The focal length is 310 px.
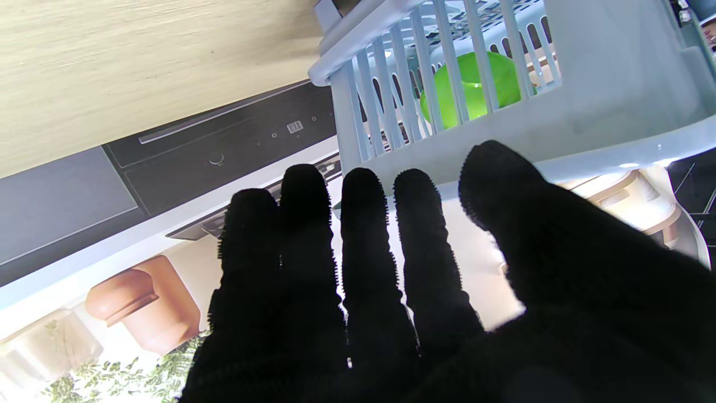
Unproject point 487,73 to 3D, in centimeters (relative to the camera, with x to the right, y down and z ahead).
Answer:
(7.6, -7.6, 18.6)

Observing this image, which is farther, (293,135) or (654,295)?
(293,135)

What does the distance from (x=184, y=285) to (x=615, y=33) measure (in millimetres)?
545

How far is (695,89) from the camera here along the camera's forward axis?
0.417 feet

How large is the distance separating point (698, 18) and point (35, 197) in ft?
2.28

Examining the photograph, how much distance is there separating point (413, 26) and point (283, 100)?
1.161 feet

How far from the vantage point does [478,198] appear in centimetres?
8.5

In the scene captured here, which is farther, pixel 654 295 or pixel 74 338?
pixel 74 338

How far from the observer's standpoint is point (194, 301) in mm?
466

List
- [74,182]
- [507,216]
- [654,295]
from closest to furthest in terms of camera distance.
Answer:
[654,295] → [507,216] → [74,182]

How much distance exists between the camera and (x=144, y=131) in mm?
433

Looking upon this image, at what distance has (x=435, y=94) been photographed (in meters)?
0.21

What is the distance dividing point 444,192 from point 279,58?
28.8cm

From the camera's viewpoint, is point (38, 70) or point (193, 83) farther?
point (193, 83)

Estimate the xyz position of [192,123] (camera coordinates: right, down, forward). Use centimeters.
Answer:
(-26.1, -11.4, 46.4)

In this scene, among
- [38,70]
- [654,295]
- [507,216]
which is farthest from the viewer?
[38,70]

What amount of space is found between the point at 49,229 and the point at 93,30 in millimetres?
344

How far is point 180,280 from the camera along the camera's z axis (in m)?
0.46

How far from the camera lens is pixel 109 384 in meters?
0.40

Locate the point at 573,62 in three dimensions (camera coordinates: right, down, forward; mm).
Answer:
(104, -67, 149)

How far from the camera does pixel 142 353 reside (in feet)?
1.40

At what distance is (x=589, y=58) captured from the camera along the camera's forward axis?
145 mm

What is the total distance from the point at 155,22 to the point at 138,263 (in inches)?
14.12
